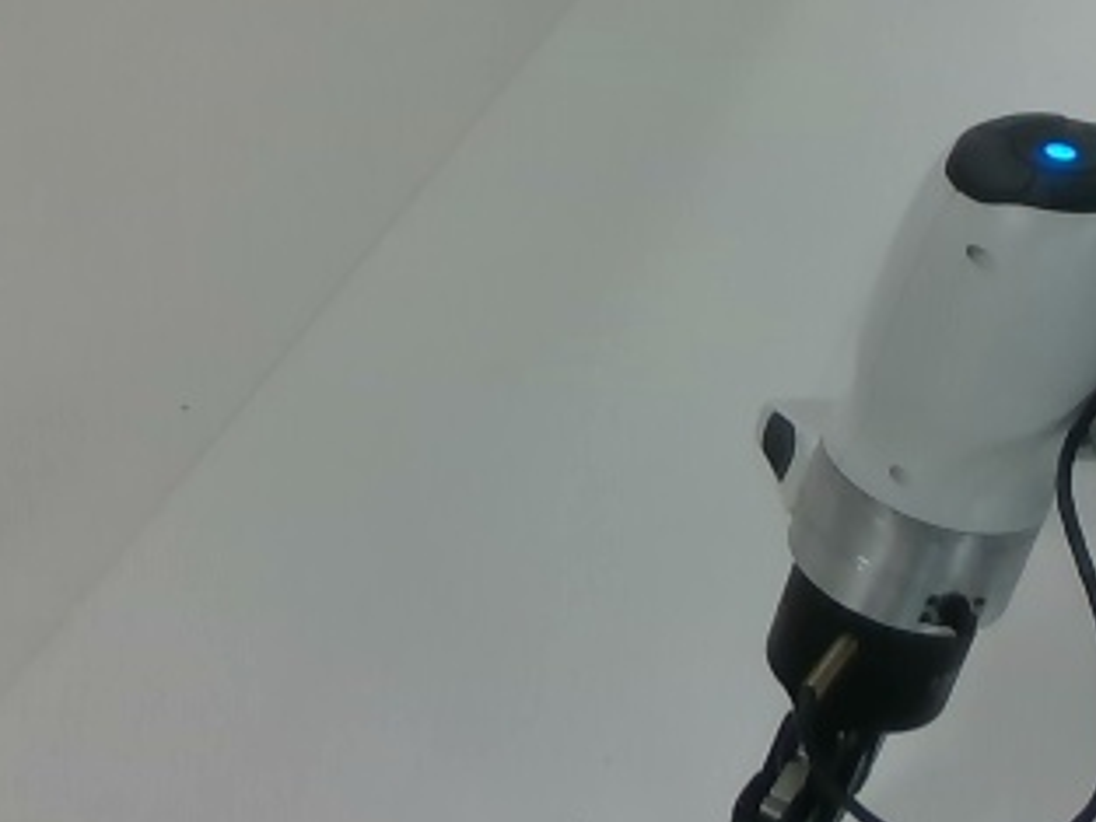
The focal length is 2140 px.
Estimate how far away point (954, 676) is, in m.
0.81
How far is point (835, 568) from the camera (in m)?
0.77
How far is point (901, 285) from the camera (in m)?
0.73
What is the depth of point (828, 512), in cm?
77.0
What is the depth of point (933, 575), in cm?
75.5
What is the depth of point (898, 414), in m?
0.74
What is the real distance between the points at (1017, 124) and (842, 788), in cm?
26.9
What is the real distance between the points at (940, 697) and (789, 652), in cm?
5.9
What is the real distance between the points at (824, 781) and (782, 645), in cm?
5.5
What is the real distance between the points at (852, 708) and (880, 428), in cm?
11.5
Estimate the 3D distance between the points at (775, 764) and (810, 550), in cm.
9.1
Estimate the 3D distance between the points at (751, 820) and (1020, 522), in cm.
15.3
